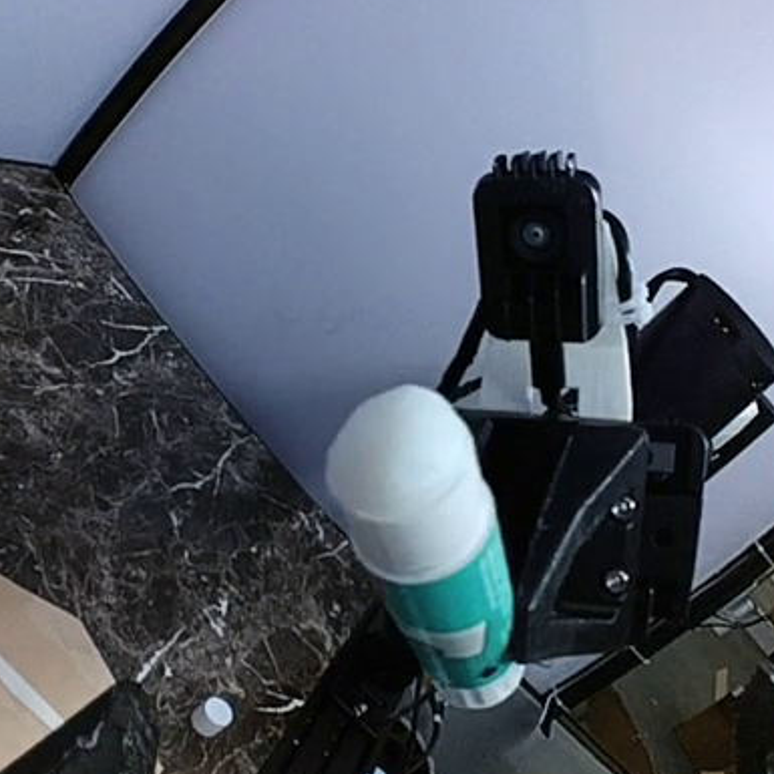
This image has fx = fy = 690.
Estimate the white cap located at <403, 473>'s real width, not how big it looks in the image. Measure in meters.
I'd estimate 0.019 m.
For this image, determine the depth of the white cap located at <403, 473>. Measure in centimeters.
Approximately 8.9 cm.
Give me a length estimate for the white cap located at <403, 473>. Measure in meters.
That's around 0.029 m.
